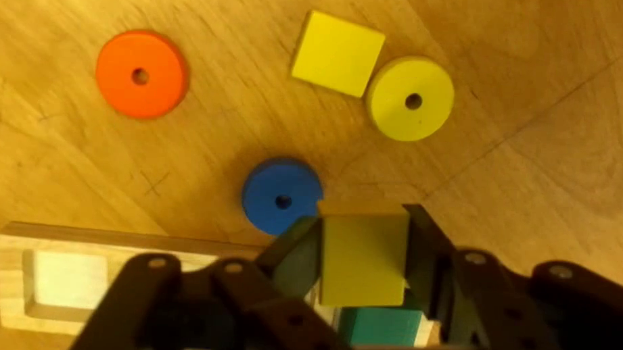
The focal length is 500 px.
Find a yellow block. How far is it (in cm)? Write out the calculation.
Position in the image: (341, 46)
Edge pixels: (300, 42), (374, 67)
Size in pixels = sqrt((374 - 300)^2 + (67 - 42)^2) = 78 px
Actual size: about 3.3 cm
Distance from the camera = focal length * actual size / size in pixels = 500 * 3.3 / 78 = 21.2 cm
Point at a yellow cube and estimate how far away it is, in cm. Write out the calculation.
Position in the image: (362, 238)
Edge pixels: (362, 306), (366, 215)
Size in pixels = sqrt((366 - 362)^2 + (306 - 215)^2) = 91 px
Actual size: about 3.1 cm
Distance from the camera = focal length * actual size / size in pixels = 500 * 3.1 / 91 = 17.0 cm
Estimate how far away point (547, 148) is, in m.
0.232
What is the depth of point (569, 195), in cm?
24.1
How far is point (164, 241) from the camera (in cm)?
23.9
